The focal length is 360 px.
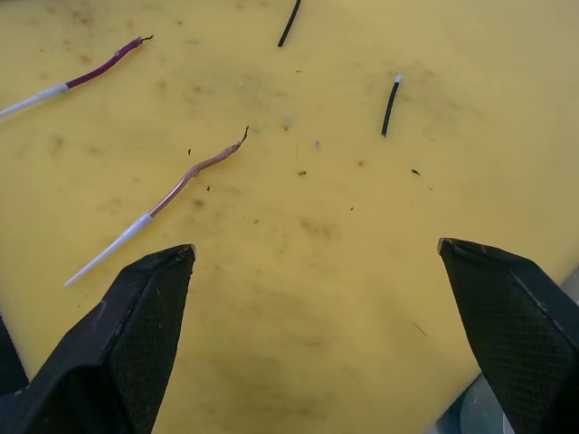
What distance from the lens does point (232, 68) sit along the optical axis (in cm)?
21.0

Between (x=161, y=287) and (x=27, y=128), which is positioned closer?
(x=161, y=287)

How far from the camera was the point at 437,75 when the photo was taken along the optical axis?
241 mm

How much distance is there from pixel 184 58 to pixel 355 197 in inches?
5.06

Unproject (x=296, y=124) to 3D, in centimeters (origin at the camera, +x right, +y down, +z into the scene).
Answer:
(0.3, -5.1, 20.1)

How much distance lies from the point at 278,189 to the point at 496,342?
0.406 ft

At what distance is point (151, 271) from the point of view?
76 mm

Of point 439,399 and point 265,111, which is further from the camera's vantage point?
point 265,111

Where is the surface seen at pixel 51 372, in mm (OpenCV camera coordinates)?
(-37, 25, 54)

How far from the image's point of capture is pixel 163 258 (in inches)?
3.29

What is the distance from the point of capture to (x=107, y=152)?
0.569 ft

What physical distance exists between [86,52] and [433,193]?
210 millimetres

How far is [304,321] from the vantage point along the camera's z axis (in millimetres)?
157

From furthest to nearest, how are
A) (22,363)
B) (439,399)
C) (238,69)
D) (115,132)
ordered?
1. (238,69)
2. (115,132)
3. (439,399)
4. (22,363)

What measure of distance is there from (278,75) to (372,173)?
0.083 m

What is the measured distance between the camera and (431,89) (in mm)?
234

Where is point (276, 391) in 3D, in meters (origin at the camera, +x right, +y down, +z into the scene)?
(-0.006, 0.072, 0.143)

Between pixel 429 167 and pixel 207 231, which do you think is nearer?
pixel 207 231

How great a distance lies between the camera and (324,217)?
0.180 m

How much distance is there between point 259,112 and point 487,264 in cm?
15.1

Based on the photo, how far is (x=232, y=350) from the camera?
0.146 meters

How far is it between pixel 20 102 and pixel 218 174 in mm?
107

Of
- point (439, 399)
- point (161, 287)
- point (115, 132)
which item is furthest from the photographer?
point (115, 132)
